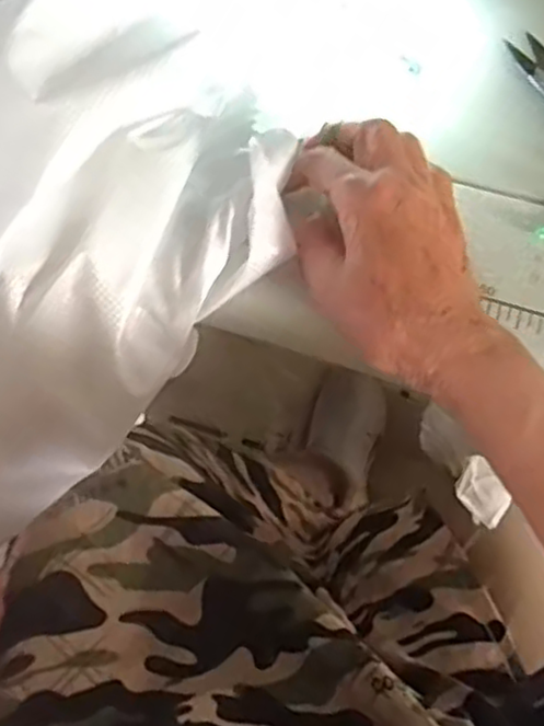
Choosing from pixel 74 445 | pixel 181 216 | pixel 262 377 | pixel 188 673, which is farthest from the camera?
pixel 262 377

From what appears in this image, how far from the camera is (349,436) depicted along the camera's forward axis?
0.897 metres

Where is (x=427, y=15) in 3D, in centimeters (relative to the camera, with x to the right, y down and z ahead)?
(9.0, -20.2, 43.9)

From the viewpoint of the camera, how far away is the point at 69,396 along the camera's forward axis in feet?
1.292

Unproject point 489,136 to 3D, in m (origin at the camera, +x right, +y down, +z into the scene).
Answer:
(0.121, -0.125, 0.422)

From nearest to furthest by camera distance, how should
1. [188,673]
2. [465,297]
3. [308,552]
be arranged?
[465,297] < [188,673] < [308,552]

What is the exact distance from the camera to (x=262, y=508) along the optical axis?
0.686 meters

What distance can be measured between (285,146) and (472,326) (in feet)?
0.392

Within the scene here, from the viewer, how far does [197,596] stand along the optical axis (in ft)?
1.656

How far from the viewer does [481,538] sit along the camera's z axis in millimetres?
536

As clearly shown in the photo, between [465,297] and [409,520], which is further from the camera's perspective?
[409,520]

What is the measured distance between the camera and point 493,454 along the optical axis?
0.308 m

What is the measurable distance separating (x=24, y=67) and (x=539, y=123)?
271 mm

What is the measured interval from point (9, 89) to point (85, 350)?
0.123m

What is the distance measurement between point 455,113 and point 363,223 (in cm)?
14.3

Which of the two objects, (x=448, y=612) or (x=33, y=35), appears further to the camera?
(x=448, y=612)

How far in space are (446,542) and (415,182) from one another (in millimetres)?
286

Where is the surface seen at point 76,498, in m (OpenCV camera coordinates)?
(-0.133, 0.092, 0.531)

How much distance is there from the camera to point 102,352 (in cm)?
37.0

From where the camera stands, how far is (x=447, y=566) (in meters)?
0.524

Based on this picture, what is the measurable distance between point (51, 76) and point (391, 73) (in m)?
0.191

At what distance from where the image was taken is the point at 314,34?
16.69 inches

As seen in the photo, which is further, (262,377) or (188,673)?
(262,377)
